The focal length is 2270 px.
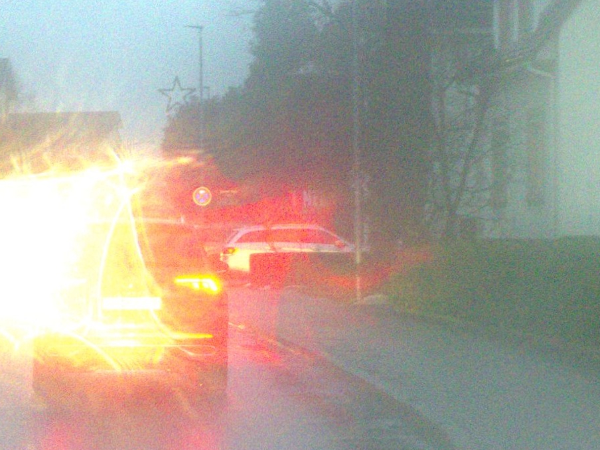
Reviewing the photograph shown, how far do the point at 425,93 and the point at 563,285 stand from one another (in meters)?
16.9

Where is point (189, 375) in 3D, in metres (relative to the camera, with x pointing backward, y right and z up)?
(-19.92, -0.97, -1.31)

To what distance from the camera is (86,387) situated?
1985 cm

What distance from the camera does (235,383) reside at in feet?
65.4

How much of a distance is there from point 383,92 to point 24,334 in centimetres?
2340

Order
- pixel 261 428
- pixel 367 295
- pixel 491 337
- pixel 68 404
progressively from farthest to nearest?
1. pixel 367 295
2. pixel 491 337
3. pixel 68 404
4. pixel 261 428

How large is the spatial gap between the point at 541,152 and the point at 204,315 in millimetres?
26372

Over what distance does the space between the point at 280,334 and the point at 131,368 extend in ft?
4.40

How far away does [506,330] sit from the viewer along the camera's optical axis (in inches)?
1157

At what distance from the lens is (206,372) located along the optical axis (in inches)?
785

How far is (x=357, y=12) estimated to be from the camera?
1725 inches

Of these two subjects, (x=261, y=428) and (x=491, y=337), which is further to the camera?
(x=491, y=337)

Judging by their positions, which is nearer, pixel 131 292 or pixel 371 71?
pixel 131 292

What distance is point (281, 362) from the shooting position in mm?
19961

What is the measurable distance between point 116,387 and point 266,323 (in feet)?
4.68

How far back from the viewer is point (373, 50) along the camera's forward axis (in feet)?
149

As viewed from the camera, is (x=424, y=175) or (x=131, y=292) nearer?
(x=131, y=292)

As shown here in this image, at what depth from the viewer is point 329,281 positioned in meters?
48.0

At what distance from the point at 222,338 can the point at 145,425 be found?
3.32ft

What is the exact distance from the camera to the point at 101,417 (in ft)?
65.1

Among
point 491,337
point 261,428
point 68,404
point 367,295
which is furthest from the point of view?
point 367,295

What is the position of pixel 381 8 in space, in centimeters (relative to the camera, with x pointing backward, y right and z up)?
(-4431, 159, 418)

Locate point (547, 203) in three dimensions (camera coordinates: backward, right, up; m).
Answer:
(-45.03, 4.89, 0.43)
